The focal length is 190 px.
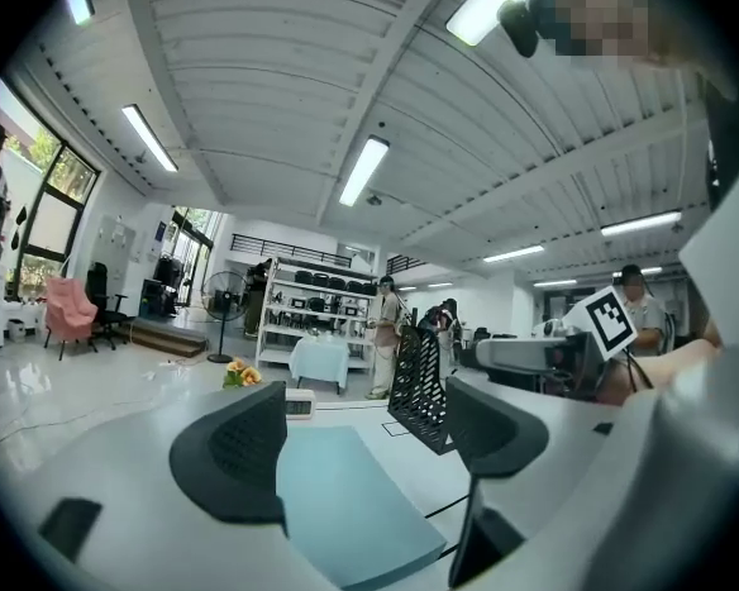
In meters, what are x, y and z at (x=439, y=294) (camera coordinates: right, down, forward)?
(2.299, -0.039, 6.025)

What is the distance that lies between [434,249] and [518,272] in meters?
2.617

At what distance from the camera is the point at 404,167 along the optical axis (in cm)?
203.4

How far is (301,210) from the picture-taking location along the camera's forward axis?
3.377m

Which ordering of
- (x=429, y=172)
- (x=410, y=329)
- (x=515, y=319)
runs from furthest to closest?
(x=515, y=319) > (x=429, y=172) > (x=410, y=329)

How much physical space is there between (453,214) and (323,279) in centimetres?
241.2

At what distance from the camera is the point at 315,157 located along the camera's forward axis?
77.83 inches

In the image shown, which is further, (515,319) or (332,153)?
(515,319)

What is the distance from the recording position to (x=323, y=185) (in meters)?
2.549

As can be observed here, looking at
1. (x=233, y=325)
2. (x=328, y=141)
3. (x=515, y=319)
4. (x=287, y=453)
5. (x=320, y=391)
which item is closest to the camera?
(x=287, y=453)

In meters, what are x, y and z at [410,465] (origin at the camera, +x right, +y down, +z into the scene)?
(0.094, 0.391, 0.350)

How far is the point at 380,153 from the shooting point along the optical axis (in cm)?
146.3

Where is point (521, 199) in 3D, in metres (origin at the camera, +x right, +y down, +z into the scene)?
(2.115, -1.326, 2.048)

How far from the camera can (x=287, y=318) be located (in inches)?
168.03

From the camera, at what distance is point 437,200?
258.7 cm

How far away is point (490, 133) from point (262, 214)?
12.351 ft

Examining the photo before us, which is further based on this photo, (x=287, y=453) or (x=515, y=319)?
(x=515, y=319)

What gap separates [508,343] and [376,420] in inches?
20.92

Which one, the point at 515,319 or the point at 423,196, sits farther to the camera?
the point at 515,319

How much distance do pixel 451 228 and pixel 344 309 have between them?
250.5cm

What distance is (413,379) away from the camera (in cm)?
54.9

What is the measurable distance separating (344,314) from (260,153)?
2.802m

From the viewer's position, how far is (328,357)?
90.78 inches
